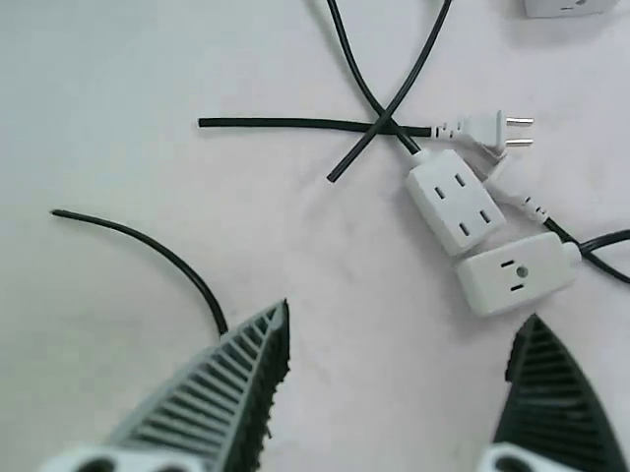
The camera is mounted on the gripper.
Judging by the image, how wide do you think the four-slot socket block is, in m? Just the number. 0.033
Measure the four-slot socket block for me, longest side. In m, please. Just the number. 0.053
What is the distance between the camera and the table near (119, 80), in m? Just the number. 0.266
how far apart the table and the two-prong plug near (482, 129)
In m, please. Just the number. 0.210
